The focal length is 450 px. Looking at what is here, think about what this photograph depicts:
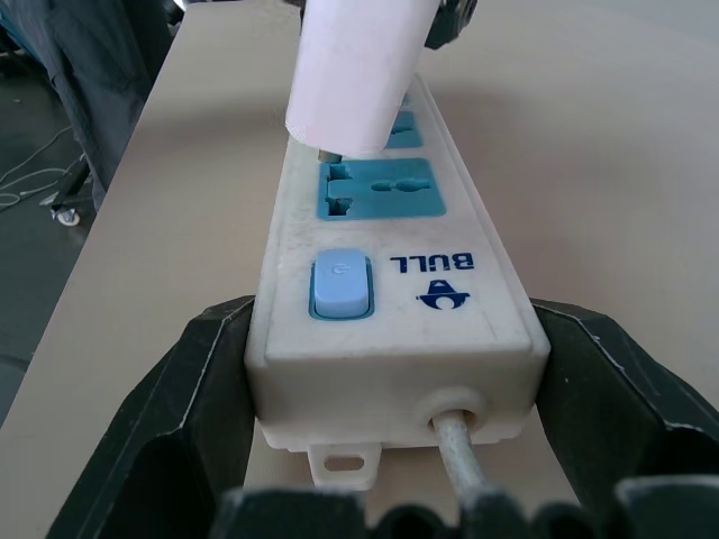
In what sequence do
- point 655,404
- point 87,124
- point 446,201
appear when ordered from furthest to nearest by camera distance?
1. point 87,124
2. point 446,201
3. point 655,404

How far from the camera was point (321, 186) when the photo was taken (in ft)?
0.401

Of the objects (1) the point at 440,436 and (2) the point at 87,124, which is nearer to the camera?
(1) the point at 440,436

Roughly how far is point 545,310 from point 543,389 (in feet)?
0.049

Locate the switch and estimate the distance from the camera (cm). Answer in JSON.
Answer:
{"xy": [338, 283], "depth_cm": 8.8}

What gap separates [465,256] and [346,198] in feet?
0.119

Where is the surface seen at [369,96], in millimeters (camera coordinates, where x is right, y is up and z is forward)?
(3, 35, 89)

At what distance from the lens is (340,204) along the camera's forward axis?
11.8 centimetres

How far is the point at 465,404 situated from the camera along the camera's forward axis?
82mm

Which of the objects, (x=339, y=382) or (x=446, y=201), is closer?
(x=339, y=382)

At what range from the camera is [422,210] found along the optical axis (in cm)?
11.0

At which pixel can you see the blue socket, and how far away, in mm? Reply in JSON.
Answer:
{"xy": [382, 189], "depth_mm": 123}

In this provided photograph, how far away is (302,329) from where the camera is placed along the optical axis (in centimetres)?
8.3

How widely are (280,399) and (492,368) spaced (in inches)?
1.54

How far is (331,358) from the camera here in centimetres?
7.8

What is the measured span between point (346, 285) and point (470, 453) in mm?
38

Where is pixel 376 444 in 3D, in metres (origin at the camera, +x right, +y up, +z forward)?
(0.005, -0.037, 0.093)

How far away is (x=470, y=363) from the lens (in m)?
0.079

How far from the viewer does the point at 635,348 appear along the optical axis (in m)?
0.068
